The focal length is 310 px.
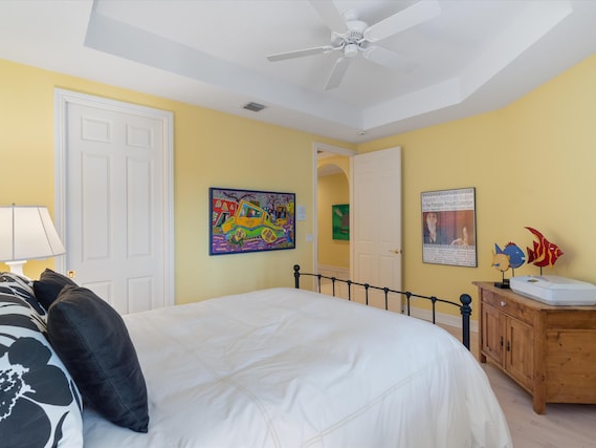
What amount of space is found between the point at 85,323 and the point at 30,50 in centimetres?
241

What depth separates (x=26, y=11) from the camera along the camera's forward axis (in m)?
1.83

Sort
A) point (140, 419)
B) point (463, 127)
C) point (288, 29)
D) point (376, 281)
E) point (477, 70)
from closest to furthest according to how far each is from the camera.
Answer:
point (140, 419) < point (288, 29) < point (477, 70) < point (463, 127) < point (376, 281)

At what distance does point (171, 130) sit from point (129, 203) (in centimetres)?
79

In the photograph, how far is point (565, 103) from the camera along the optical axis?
2432 millimetres

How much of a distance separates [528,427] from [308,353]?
66.5 inches

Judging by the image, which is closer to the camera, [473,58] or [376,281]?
[473,58]

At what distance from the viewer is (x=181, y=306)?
6.71ft

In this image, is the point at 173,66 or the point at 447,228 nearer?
the point at 173,66

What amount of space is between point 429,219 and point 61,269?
3.79m

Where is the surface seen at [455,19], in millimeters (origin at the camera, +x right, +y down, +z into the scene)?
(1145, -1487, 2213)

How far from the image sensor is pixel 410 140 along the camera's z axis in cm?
406

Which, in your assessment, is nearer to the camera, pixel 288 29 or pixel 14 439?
pixel 14 439

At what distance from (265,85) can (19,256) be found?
2.39 meters

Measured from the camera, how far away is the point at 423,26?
2300 mm

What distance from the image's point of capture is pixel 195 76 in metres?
2.65

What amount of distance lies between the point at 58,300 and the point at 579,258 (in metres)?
3.15

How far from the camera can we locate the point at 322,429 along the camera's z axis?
0.99 m

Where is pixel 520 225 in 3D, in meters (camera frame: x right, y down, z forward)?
(2.23, 0.01, 3.04)

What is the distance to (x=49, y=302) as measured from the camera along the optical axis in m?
1.32

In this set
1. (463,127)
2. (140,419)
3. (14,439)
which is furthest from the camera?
(463,127)

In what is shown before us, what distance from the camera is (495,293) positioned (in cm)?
248

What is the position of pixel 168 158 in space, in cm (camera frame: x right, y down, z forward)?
(-124, -62, 299)
